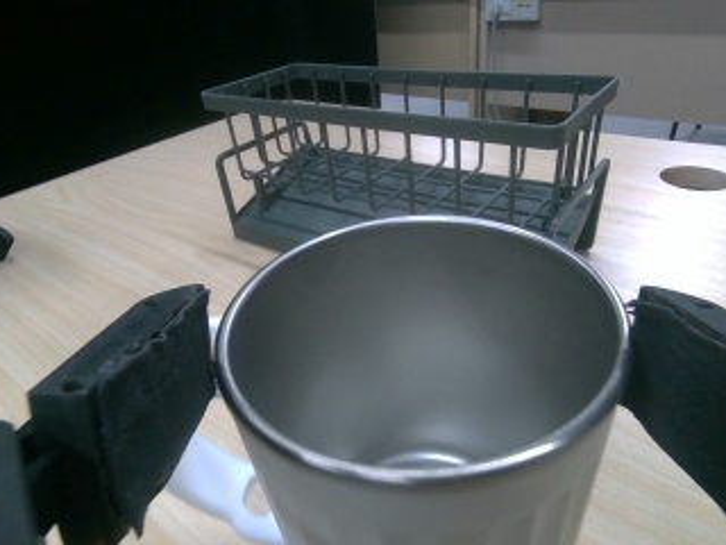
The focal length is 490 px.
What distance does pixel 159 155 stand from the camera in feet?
1.85

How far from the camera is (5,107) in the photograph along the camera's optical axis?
850 millimetres

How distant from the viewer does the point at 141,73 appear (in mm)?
1075

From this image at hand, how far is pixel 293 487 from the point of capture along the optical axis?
7.1cm

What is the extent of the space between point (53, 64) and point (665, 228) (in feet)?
3.37

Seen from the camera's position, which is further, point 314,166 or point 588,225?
point 314,166

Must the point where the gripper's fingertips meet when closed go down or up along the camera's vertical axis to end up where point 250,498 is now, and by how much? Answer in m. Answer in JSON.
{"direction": "down", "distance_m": 0.081}

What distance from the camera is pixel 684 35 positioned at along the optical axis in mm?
1345

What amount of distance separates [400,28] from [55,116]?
1.34 metres

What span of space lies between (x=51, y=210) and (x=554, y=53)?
158.3 centimetres

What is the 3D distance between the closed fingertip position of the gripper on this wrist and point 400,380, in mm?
50

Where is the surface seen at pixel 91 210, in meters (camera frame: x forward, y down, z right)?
(0.450, -0.057, -0.246)

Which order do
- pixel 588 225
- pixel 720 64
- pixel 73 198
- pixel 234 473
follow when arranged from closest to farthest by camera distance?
pixel 234 473 → pixel 588 225 → pixel 73 198 → pixel 720 64

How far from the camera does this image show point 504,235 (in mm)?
123

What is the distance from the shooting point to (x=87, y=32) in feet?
3.11

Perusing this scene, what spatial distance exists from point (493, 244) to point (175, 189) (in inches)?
16.11

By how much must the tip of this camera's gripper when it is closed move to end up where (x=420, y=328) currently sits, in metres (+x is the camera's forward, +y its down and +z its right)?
(0.035, 0.010, 0.007)

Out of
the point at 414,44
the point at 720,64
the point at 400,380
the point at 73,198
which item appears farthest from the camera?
the point at 414,44

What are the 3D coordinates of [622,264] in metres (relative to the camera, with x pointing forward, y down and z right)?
(0.291, -0.005, 0.155)

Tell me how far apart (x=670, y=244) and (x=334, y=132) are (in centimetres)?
39.2

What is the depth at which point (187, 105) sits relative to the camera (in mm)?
1211

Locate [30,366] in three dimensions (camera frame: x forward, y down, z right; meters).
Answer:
(0.271, 0.051, -0.182)

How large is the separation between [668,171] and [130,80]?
1.04 meters

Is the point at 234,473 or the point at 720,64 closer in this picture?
the point at 234,473

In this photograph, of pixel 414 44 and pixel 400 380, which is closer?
pixel 400 380

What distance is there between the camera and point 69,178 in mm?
528

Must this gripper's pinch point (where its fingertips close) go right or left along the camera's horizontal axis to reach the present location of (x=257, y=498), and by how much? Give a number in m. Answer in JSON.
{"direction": "left", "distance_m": 0.051}
